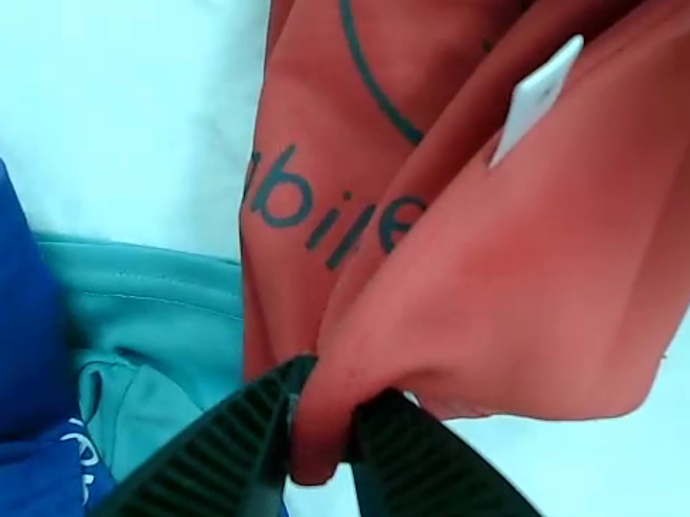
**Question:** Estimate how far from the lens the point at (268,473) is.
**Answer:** about 10.4 centimetres

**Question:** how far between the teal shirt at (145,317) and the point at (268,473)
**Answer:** about 10.8 centimetres

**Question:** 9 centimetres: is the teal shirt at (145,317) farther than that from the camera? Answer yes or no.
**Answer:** yes

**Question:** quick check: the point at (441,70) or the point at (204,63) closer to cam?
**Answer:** the point at (441,70)

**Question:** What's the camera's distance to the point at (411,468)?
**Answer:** about 9.9 centimetres

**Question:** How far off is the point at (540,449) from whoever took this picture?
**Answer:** about 19.1 centimetres

